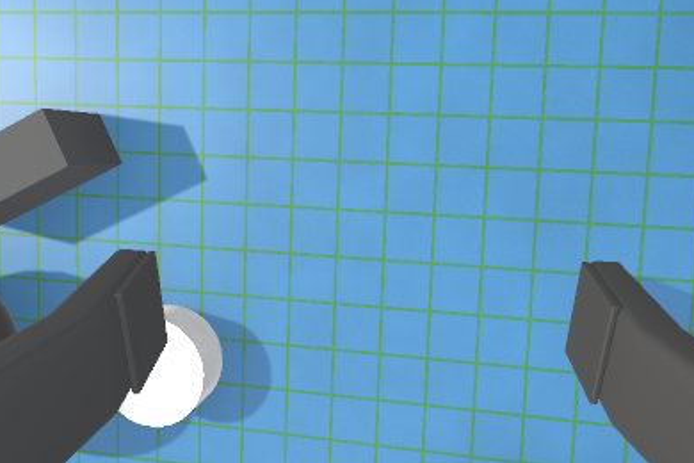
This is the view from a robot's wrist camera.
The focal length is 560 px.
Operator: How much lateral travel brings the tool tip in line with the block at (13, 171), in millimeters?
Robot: Just about 117 millimeters to the left.
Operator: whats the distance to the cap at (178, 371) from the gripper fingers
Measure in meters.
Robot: It's 0.108 meters.
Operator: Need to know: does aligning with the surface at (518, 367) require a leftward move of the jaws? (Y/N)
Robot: N
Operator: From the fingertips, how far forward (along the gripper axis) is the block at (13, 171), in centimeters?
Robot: Estimated 7.2 centimeters.
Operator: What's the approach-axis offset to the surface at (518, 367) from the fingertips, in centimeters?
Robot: The surface at (518, 367) is 5.4 centimeters ahead.
